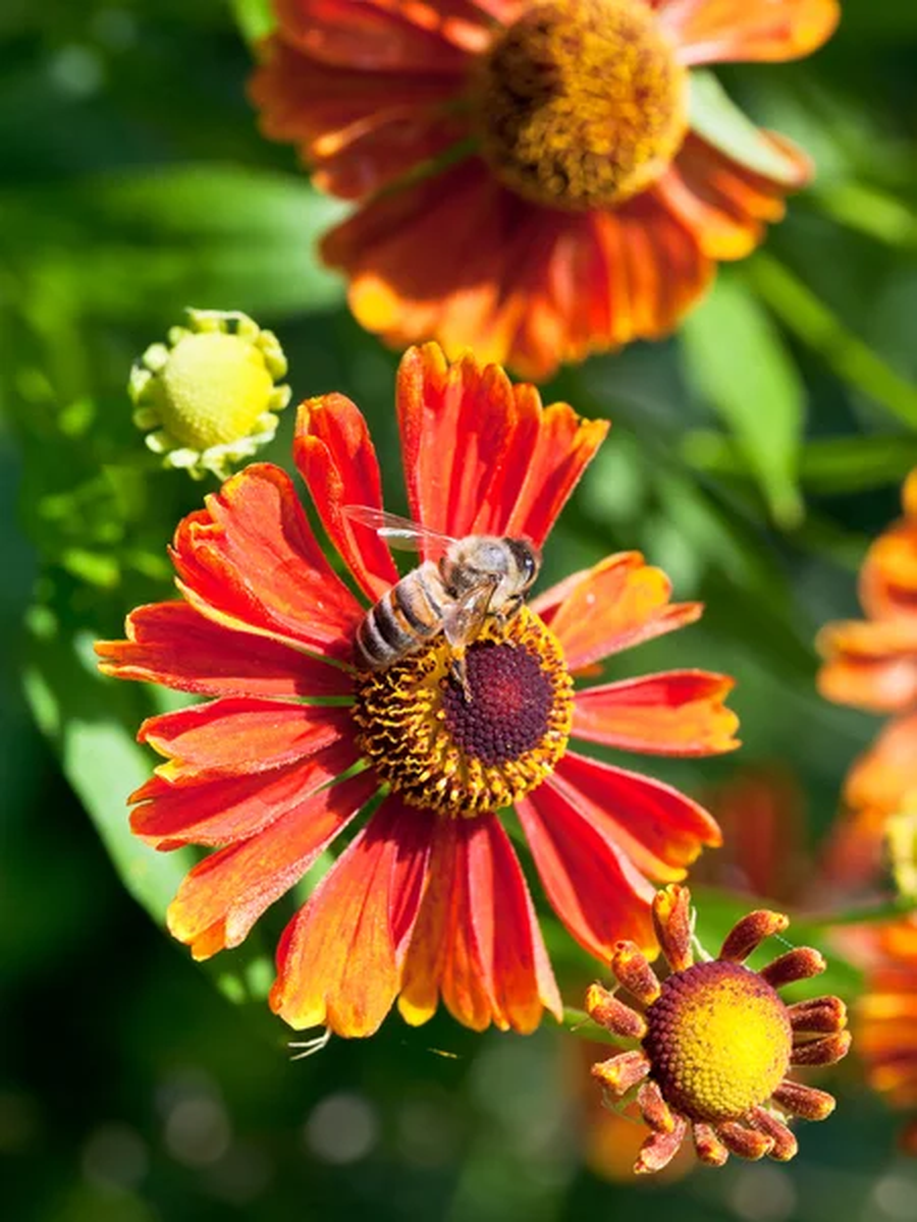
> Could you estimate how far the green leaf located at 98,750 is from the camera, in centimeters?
The camera is 18.8 centimeters from the green leaf located at 98,750.
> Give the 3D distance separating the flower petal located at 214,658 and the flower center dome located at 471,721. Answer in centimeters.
It's about 1.9 centimeters.
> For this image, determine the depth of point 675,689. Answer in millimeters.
191 millimeters, roughly.
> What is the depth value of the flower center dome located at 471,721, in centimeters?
It's 18.3 centimeters away.
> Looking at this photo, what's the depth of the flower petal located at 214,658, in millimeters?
It's about 176 millimeters away.
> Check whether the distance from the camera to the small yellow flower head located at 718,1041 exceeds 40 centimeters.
Nope.
